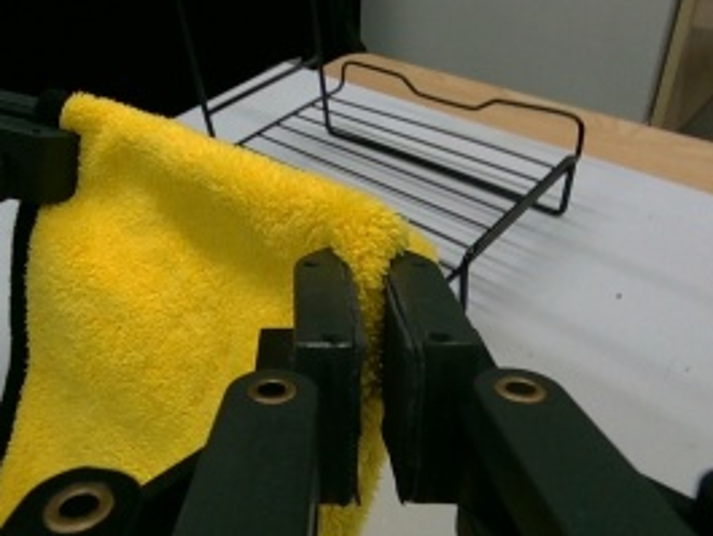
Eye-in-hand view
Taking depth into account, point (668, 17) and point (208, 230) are 140.4 cm apart.
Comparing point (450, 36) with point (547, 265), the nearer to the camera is point (547, 265).
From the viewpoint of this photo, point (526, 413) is 6.7 cm away.
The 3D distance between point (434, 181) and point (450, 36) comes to 138.5 cm.
